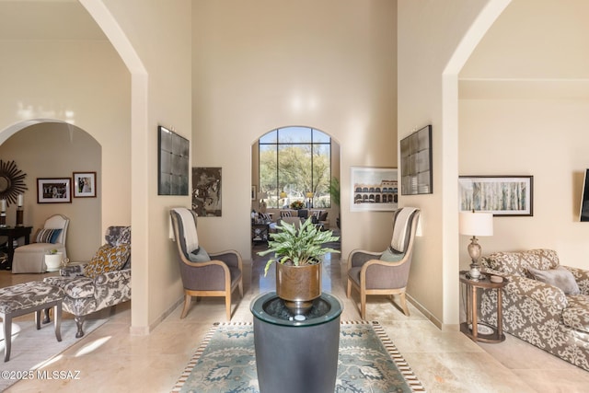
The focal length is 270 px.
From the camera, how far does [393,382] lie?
6.91 ft

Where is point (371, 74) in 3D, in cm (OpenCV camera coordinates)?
(157, -250, 558)

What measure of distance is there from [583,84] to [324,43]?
411cm

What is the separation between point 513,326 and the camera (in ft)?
9.69

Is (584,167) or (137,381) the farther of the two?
(584,167)

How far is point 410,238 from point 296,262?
6.71 feet

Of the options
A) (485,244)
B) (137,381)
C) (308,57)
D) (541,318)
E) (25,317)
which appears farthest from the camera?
(308,57)

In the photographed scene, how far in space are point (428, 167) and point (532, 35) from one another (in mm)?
2339

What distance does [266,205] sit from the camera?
41.1ft

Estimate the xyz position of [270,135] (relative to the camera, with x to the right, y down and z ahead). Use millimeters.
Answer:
(-1135, -2828, 12703)

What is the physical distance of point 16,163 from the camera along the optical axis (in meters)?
6.03

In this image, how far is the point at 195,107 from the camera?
558cm

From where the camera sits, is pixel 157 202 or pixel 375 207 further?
pixel 375 207

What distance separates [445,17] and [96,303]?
4.77 metres

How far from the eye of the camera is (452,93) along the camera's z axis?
2.95 meters

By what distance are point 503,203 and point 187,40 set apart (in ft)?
18.1

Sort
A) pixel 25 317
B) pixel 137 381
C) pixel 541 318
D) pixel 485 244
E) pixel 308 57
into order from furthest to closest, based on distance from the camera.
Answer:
1. pixel 308 57
2. pixel 485 244
3. pixel 25 317
4. pixel 541 318
5. pixel 137 381

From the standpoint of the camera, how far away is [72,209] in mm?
6043

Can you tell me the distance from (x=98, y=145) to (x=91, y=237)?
2.05m

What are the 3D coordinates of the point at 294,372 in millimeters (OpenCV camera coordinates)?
(-3, 1012, 1570)

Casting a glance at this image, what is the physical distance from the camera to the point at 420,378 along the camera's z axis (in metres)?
2.16

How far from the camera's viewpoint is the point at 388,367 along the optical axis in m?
2.29
